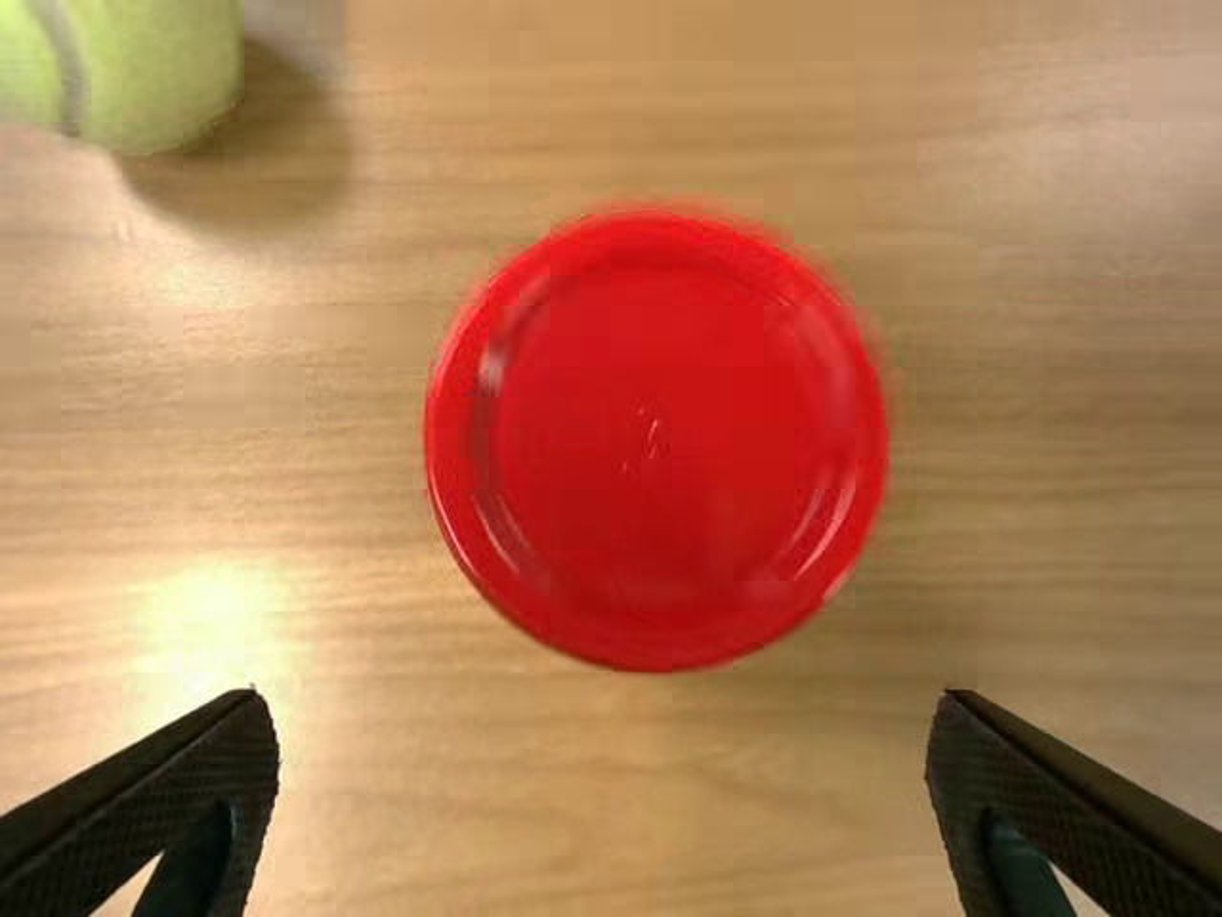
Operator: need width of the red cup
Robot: 0.061 meters
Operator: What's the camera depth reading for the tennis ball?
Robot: 0.173 meters
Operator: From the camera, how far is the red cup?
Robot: 0.098 meters
